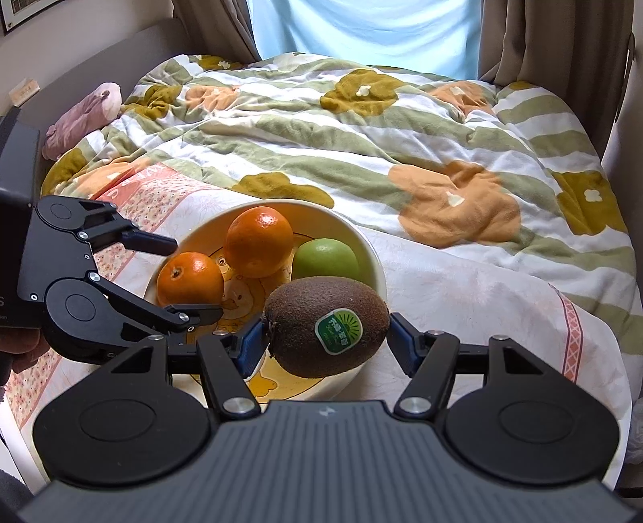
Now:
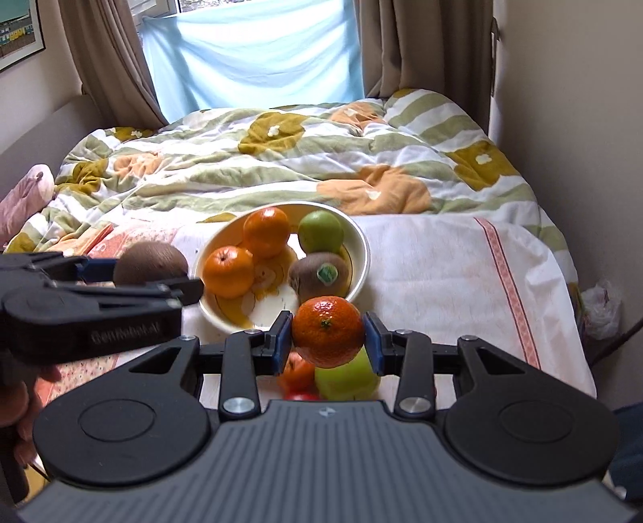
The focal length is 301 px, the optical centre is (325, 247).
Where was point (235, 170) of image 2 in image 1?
[306, 126]
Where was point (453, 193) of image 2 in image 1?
[548, 228]
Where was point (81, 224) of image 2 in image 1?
[137, 149]
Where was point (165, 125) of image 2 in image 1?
[256, 60]
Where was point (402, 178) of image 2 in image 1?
[494, 189]
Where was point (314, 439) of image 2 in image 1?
on the gripper
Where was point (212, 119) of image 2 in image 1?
[303, 64]
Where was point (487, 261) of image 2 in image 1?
hidden
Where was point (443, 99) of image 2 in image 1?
[564, 107]
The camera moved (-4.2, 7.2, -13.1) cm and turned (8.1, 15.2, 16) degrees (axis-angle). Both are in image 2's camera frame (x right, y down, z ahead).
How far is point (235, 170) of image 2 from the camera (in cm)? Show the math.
In image 1: (306, 126)
Lens distortion: too large to triangulate
Depth ≈ 86.5 cm
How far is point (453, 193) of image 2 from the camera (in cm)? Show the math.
In image 1: (548, 228)
Lens distortion: too large to triangulate
Depth ≈ 69.9 cm
